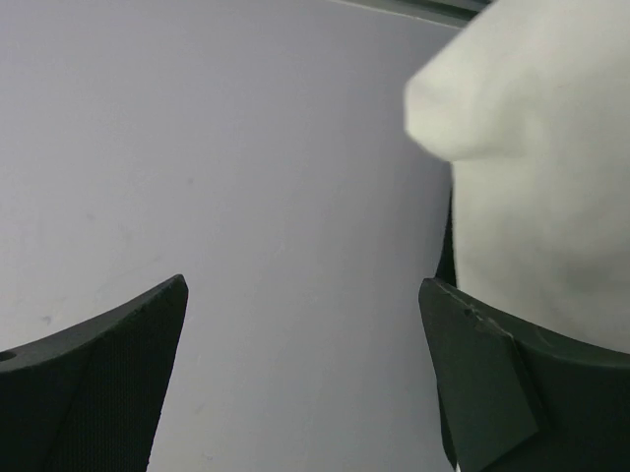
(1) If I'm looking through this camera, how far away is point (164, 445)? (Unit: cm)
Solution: 23.3 cm.
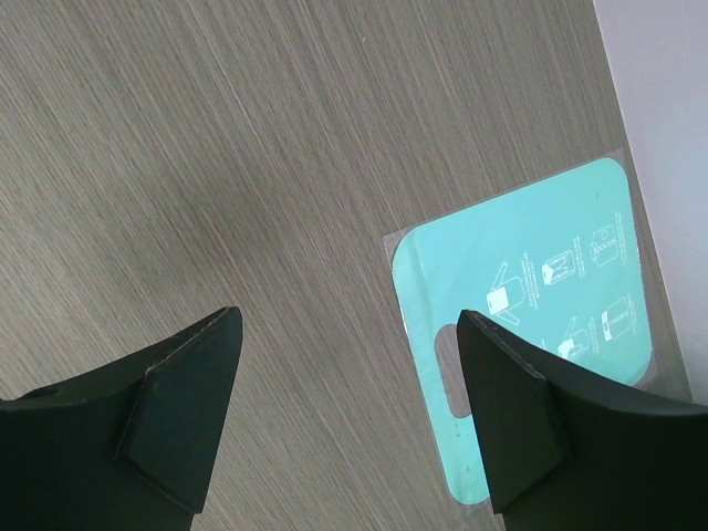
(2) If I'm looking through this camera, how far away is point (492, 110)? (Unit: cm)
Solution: 36.2 cm.
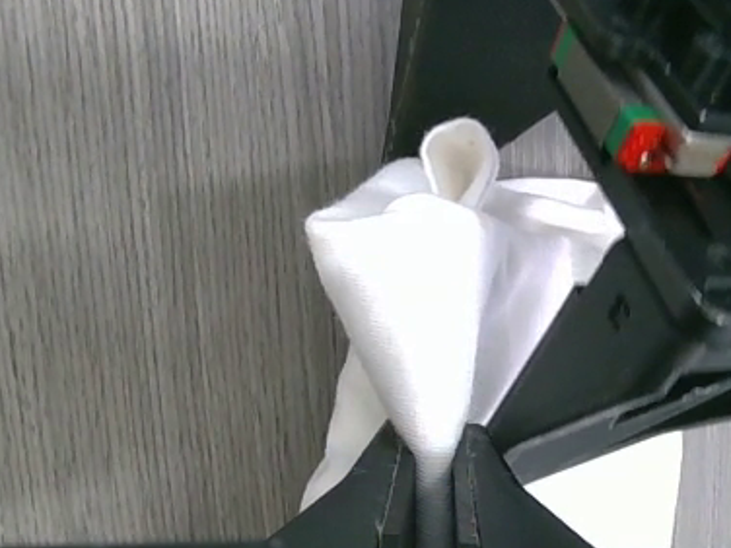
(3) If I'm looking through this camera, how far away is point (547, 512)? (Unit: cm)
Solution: 9.2 cm.
